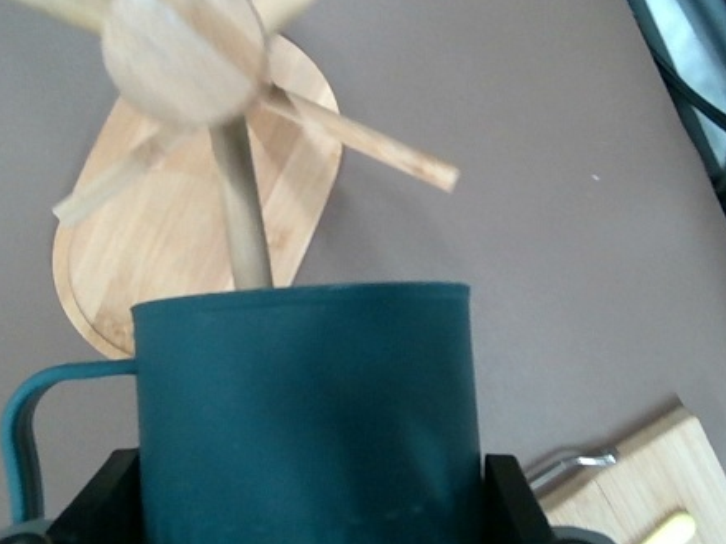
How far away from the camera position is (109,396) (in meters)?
0.41

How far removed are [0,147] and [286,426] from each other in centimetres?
33.2

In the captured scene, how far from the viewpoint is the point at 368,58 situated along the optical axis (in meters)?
0.38

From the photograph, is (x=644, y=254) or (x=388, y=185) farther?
(x=644, y=254)

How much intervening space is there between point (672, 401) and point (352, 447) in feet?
1.39

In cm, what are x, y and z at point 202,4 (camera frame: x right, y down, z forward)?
(-2.4, -4.0, 9.3)

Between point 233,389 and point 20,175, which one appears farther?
point 20,175

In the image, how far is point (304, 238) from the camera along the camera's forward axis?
38.9cm

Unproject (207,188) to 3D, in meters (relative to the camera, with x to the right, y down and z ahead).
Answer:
(-0.091, -0.049, 0.373)

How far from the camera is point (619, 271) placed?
434mm

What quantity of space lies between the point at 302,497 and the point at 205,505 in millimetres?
18

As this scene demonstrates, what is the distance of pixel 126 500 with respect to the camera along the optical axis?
13.8cm

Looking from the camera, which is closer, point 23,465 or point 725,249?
point 23,465

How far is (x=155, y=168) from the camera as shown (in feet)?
1.20

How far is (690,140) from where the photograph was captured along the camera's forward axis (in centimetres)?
41.7

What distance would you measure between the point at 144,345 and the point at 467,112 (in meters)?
0.31

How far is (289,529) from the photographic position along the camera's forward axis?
0.365ft

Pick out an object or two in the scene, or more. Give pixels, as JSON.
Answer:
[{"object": "loop handle", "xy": [28, 412]}]
